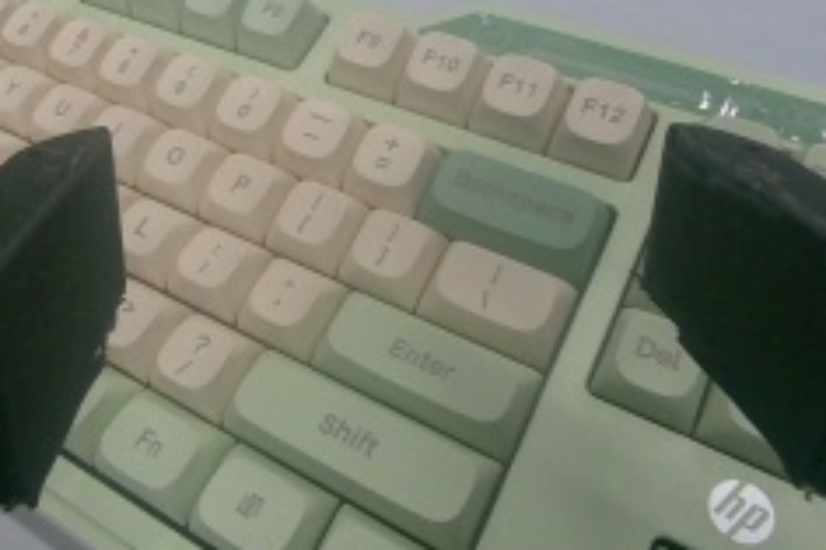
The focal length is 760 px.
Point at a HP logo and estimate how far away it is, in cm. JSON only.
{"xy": [743, 509], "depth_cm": 12.5}
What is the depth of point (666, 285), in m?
0.10
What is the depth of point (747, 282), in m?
0.08
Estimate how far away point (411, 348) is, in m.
0.14
